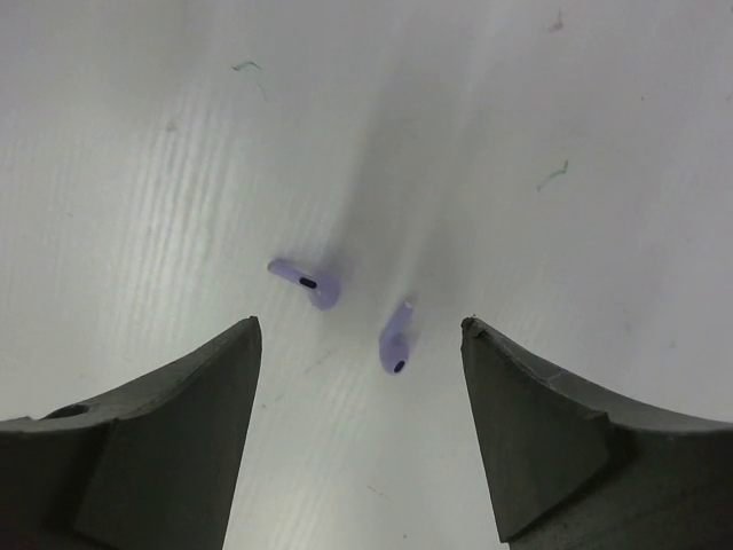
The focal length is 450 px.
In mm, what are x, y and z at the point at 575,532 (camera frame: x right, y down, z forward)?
(36, 44, 75)

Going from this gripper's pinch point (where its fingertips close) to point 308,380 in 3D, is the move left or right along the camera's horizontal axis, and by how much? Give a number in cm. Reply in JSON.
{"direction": "left", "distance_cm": 2.6}

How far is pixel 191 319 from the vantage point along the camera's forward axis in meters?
0.202

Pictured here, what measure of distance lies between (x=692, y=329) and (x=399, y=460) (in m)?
0.158

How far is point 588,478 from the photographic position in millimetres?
66

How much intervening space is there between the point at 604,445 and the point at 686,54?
0.631 ft

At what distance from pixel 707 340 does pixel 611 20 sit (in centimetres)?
15.6

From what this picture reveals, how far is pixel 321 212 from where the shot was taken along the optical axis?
0.629 ft

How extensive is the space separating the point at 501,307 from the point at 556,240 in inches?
1.53

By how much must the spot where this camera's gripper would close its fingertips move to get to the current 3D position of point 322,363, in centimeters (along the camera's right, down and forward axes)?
(-1.9, 2.4, 6.1)

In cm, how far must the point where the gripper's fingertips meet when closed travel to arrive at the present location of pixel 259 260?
6.9

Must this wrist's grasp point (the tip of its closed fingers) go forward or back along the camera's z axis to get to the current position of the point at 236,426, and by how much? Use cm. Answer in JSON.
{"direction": "back", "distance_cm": 2.9}

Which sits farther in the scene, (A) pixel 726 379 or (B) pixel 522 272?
(A) pixel 726 379

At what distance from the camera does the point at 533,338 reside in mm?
212

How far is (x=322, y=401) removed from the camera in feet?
0.708

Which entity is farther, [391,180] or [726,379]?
[726,379]

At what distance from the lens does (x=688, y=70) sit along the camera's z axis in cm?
18.3

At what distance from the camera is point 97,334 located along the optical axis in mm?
202

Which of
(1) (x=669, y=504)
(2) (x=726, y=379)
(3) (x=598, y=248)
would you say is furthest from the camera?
(2) (x=726, y=379)

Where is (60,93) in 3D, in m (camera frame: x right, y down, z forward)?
(-0.121, -0.072, 0.175)

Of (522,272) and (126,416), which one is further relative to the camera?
(522,272)

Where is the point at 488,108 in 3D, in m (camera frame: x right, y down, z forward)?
(0.050, -0.069, 0.184)

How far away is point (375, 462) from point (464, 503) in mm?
55

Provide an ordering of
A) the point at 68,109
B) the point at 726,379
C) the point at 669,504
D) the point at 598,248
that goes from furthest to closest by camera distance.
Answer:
the point at 726,379, the point at 598,248, the point at 68,109, the point at 669,504

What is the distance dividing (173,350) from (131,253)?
4.7cm

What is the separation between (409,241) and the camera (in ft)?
0.646

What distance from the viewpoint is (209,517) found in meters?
0.099
